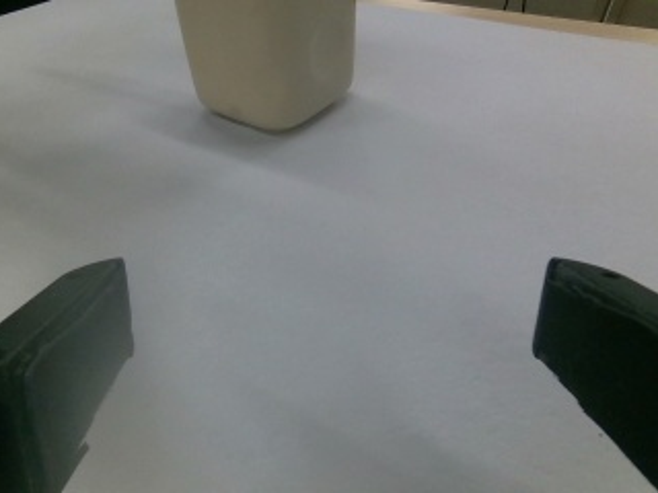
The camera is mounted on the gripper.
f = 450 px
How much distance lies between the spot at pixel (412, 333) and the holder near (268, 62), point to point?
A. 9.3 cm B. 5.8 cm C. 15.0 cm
C.

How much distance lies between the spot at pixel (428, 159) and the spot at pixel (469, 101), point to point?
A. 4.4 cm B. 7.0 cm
B.

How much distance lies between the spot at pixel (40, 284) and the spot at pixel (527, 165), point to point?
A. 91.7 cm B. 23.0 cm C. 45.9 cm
B.

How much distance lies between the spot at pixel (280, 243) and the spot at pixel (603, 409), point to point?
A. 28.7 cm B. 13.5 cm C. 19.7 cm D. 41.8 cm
B.

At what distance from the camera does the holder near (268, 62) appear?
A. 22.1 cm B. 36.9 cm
A.

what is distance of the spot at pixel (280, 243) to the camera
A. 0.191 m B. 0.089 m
A.

